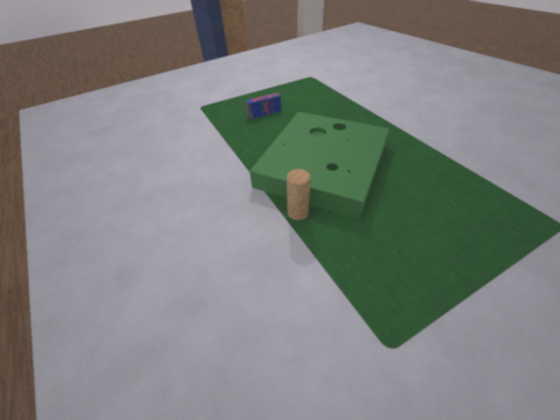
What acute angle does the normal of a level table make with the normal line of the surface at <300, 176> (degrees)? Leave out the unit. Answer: 0
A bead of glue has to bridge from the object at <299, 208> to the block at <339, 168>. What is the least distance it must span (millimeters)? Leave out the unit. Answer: 7
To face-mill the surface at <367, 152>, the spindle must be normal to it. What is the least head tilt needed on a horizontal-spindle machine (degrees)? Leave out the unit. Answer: 90
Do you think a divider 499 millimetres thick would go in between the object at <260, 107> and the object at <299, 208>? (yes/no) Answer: no
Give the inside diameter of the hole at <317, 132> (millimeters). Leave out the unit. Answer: 29
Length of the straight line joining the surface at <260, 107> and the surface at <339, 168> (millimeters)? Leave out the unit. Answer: 251
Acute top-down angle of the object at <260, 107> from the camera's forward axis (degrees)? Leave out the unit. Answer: 67
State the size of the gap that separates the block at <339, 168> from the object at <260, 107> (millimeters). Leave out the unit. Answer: 74
